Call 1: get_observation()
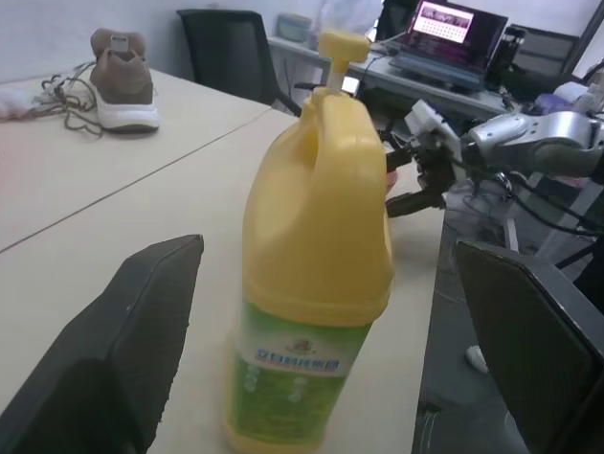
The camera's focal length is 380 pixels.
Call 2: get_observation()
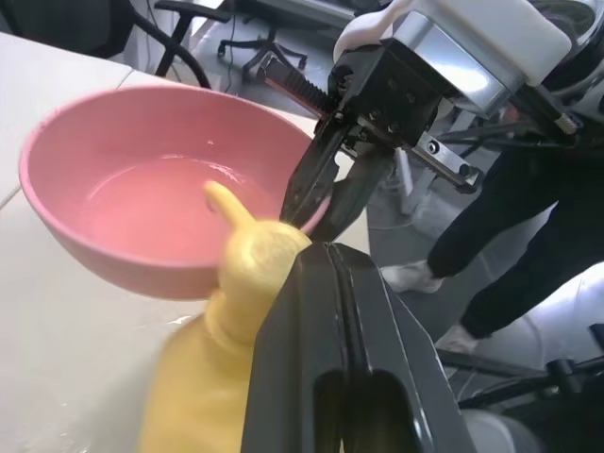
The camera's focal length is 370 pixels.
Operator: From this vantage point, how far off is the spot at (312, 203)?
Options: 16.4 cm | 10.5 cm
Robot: 16.4 cm
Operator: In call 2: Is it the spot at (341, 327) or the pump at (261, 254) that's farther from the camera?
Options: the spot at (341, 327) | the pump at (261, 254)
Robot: the pump at (261, 254)
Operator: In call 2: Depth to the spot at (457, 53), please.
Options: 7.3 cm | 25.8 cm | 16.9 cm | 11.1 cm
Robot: 11.1 cm
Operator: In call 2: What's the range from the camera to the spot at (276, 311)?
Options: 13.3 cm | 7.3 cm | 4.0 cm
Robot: 7.3 cm
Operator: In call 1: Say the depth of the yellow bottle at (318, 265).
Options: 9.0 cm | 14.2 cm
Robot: 14.2 cm
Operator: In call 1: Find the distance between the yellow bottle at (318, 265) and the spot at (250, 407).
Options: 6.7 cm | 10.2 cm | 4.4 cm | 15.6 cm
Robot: 10.2 cm
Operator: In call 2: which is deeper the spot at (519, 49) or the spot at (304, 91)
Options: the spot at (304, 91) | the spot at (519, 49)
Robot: the spot at (304, 91)
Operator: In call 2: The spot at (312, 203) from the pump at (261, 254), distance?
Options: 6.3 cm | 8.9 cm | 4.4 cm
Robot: 6.3 cm
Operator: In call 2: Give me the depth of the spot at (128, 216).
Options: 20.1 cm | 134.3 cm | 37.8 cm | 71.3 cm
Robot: 20.1 cm
